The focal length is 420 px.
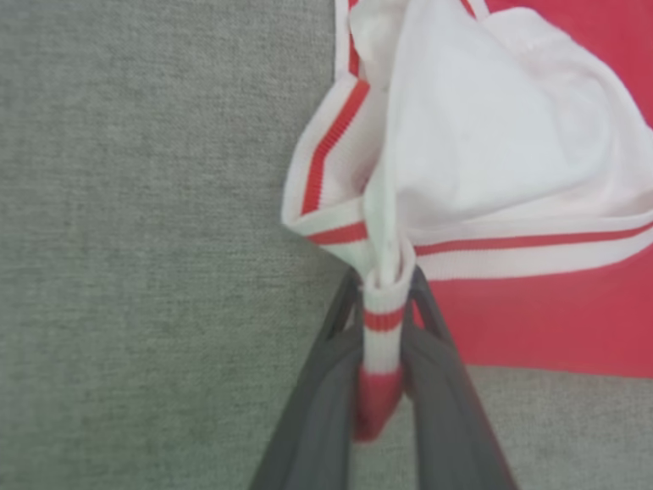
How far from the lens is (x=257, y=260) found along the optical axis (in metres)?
0.127

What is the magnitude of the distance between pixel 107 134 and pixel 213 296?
0.176ft

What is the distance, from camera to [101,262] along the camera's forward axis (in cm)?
12.2

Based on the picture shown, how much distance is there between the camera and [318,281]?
0.423 ft

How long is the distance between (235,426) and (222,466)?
11 mm

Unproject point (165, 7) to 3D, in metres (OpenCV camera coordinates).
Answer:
(-0.048, -0.072, 0.135)

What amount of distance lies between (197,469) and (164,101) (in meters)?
0.104

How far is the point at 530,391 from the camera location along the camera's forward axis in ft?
0.452

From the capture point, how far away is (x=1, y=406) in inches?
4.54

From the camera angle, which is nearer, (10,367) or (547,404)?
(10,367)

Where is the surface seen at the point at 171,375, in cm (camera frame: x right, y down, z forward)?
(-4.1, 3.5, 12.1)

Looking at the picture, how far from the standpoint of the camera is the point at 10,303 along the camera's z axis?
0.387 feet

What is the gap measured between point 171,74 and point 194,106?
0.012 m

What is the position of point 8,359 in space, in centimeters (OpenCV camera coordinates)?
(-7.9, 2.9, 11.7)

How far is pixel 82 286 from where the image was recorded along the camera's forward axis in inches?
4.74

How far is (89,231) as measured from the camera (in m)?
0.123

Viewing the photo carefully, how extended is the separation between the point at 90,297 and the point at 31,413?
0.103ft

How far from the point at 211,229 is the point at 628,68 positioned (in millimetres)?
174

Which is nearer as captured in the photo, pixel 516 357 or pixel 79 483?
pixel 79 483

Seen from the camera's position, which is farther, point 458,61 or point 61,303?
point 61,303

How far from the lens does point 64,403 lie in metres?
0.117
